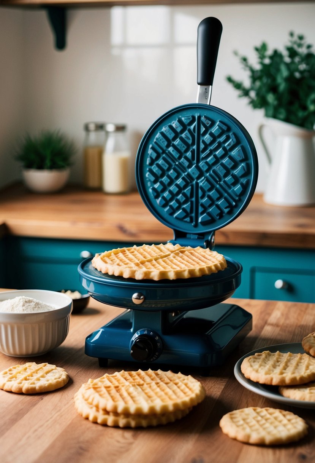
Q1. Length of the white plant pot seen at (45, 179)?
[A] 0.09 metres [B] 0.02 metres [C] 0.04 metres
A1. A

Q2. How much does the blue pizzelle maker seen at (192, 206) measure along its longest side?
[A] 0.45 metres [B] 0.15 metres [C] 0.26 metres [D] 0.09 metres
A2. A

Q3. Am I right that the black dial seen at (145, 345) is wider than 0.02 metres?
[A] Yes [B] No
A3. A

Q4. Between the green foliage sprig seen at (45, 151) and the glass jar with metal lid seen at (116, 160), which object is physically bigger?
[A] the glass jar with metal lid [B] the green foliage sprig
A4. A

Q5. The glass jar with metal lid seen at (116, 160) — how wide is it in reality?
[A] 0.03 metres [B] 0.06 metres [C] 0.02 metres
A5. B

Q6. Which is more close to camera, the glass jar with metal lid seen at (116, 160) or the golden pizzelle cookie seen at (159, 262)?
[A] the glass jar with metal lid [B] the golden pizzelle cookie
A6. B

